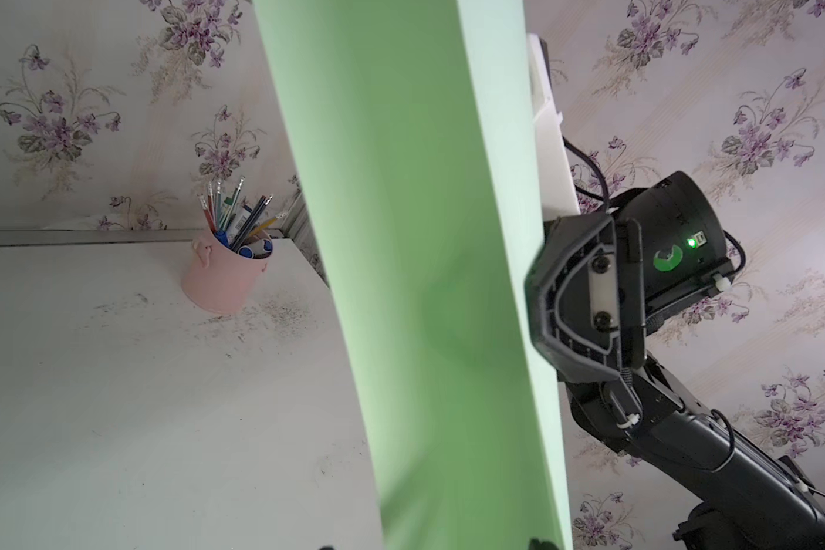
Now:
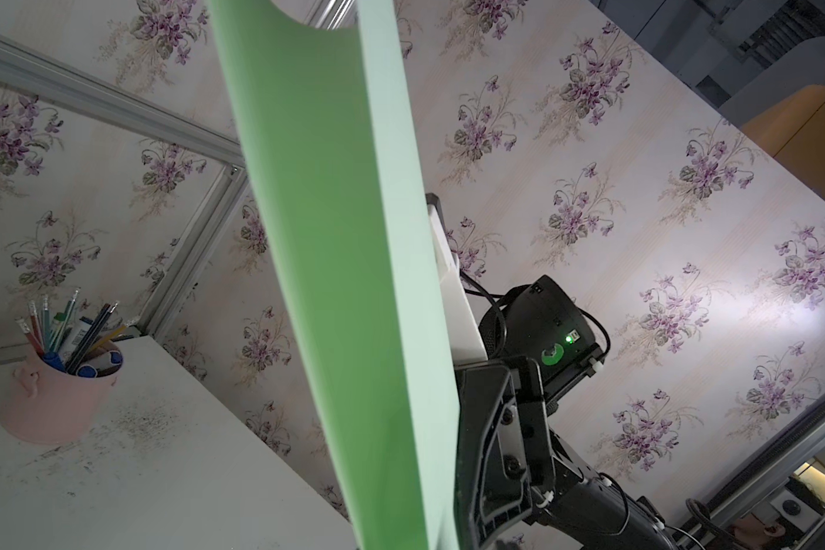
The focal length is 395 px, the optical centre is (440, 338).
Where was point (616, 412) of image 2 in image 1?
[767, 384]
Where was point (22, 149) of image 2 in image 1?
[209, 40]
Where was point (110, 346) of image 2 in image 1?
[263, 235]
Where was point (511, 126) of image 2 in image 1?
[695, 22]
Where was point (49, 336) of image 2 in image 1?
[220, 216]
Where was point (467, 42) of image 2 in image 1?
out of view
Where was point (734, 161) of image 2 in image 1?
out of view
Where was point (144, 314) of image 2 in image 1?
[287, 220]
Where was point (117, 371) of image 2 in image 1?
[267, 258]
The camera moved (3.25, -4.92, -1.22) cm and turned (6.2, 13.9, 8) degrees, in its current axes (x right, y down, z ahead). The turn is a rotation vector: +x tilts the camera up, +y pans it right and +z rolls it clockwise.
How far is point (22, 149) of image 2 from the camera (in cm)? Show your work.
Match in image 1: (209, 40)
Lens distortion: small, but non-square pixels can throw off triangulation
Depth by eye ≈ 46.6 cm
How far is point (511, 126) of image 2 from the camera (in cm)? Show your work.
Match in image 1: (695, 22)
Lens distortion: small, but non-square pixels can throw off triangulation
Depth by eye ≈ 68.5 cm
